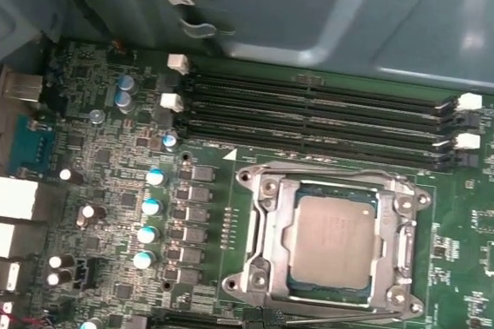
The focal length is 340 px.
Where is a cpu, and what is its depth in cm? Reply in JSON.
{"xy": [330, 240], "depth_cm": 17.2}
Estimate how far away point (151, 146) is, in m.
0.180
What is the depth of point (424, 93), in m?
0.188
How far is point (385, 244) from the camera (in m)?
0.173
